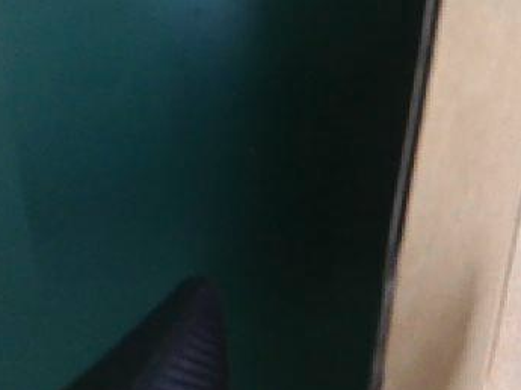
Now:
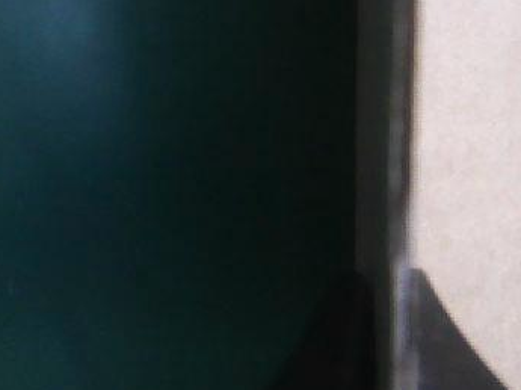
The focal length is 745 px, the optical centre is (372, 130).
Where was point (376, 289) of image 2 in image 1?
on the gripper
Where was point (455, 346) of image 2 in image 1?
on the gripper
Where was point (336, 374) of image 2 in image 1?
on the gripper
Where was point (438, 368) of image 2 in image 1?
on the gripper
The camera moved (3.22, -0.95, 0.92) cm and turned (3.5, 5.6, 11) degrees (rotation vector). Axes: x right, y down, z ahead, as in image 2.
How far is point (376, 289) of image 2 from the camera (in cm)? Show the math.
In image 1: it moves with the camera, so can't triangulate
Depth by eye ~ 10.9 cm
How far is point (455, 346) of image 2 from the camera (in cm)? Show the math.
In image 1: it moves with the camera, so can't triangulate
Depth by eye ~ 9.1 cm
